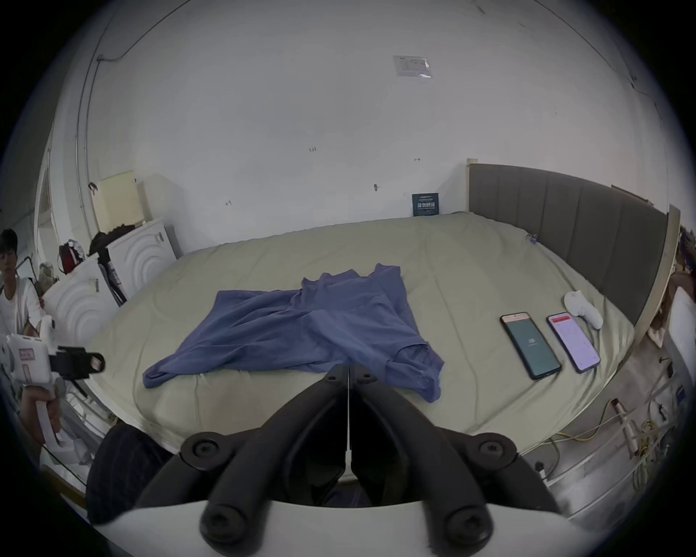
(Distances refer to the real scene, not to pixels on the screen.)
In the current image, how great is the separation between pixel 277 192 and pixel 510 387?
1371 mm

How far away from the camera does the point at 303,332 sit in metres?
0.406

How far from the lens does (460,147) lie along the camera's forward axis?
3.218ft

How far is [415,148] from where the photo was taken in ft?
3.358

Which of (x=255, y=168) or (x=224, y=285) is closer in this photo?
(x=224, y=285)

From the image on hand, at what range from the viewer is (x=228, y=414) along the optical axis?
10.00 inches

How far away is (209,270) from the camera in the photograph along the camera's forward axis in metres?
0.824

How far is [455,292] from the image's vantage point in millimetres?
453

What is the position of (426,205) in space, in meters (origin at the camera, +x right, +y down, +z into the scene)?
(0.497, -0.464, 1.190)

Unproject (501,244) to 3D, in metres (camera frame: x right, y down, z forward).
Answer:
(0.557, -0.126, 0.606)

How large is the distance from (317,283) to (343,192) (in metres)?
0.817

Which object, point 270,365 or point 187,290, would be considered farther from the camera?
point 187,290

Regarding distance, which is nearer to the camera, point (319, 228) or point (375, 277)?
point (375, 277)

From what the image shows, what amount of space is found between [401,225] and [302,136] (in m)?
0.776

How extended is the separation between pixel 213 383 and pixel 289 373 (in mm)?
161

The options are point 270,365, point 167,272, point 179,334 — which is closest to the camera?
point 270,365

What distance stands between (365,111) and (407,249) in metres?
0.894

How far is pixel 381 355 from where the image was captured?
320 millimetres

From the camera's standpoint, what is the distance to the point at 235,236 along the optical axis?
1.304 meters

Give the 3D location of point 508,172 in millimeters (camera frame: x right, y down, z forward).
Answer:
(704, -465, 642)

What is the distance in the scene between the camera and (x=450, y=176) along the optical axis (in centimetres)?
108.5

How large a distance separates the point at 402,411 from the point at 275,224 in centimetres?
136.2

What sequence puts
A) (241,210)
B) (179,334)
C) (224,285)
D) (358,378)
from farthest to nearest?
(241,210), (224,285), (179,334), (358,378)
